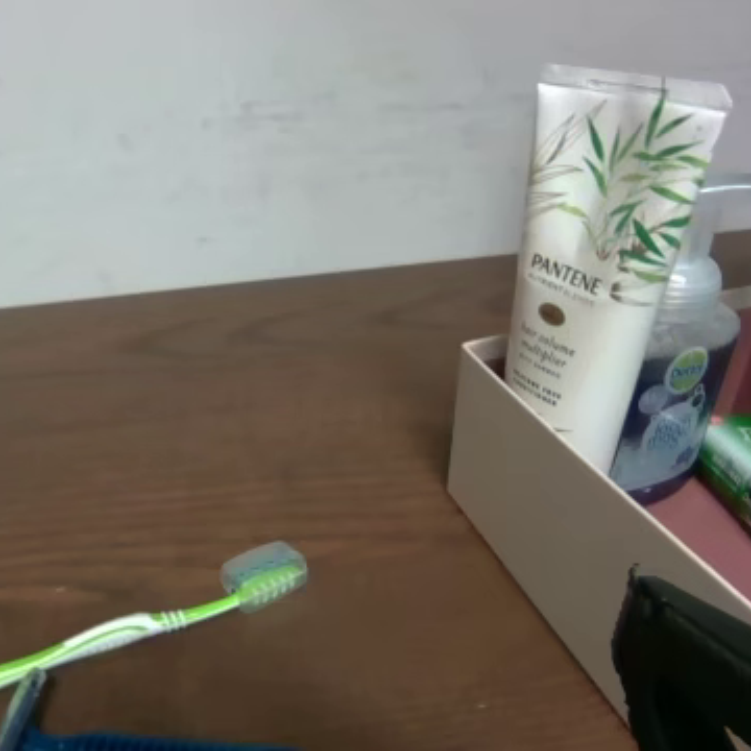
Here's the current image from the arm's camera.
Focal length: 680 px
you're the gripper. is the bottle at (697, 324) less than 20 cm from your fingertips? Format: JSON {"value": false}
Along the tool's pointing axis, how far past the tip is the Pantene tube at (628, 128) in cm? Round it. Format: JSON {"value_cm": 19}
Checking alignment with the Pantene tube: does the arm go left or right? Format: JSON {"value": "right"}
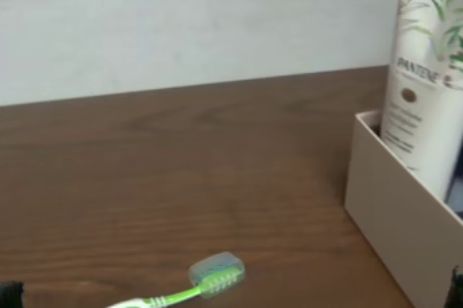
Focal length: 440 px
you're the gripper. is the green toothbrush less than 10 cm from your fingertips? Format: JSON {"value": false}
